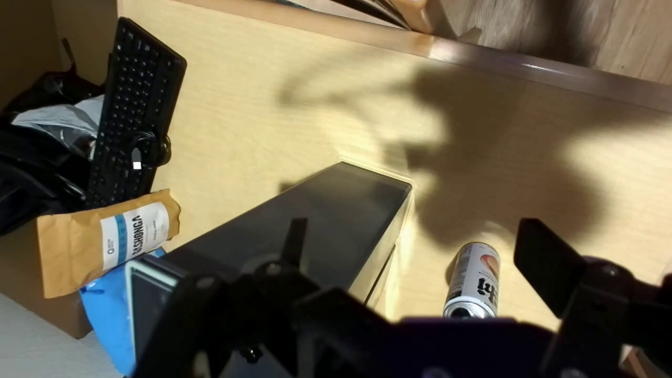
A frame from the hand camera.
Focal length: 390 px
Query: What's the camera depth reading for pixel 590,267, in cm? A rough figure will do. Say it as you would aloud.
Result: twelve centimetres
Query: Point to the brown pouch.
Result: 105,236
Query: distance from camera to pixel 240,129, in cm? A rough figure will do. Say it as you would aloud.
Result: sixty-four centimetres
